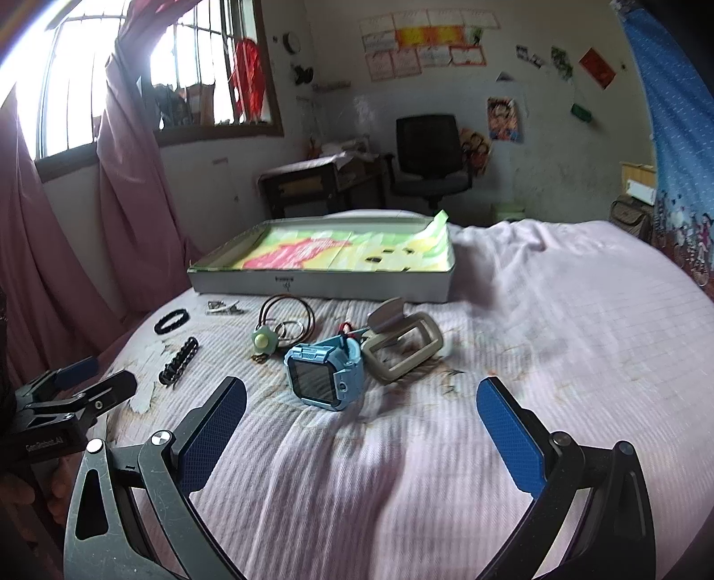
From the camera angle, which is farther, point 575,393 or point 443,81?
point 443,81

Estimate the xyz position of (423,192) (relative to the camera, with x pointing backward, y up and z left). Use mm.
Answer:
(-1526, 652, -386)

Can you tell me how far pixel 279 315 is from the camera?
27.9cm

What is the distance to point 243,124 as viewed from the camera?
1.033 metres

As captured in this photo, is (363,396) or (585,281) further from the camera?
(585,281)

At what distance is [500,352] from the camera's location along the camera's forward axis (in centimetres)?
20.1

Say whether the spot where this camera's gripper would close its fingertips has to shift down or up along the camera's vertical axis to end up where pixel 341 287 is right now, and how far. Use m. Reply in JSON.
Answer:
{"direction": "up", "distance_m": 0.051}

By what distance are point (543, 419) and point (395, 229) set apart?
417 millimetres

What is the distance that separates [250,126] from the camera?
1081mm

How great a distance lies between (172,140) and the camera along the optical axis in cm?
67.5

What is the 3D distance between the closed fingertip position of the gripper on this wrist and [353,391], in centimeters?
4.1

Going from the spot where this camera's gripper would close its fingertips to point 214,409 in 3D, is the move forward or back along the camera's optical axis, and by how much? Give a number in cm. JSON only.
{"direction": "back", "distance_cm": 5.0}

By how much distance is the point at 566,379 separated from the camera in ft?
0.516

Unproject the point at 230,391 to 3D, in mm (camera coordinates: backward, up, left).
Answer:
(-92, -34, 49)

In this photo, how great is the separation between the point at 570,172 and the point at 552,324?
234.0 centimetres

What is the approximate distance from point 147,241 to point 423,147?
1.771 metres

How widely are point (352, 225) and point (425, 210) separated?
1823 mm

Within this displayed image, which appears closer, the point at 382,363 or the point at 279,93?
the point at 382,363

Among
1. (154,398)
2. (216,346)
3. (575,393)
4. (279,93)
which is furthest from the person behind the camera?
(279,93)

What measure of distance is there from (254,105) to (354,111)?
3.277ft

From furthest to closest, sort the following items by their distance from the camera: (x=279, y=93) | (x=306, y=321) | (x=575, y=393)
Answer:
(x=279, y=93) > (x=306, y=321) > (x=575, y=393)

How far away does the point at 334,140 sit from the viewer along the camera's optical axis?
1.943 metres

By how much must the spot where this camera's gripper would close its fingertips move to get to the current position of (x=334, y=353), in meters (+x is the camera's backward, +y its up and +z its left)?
(-0.035, 0.005, 0.016)

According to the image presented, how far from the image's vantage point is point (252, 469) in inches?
4.59

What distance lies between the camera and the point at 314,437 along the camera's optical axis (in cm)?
14.1

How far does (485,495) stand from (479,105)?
7.717ft

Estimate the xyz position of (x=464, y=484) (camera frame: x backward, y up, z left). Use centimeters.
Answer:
(-11.1, -9.6, -5.5)
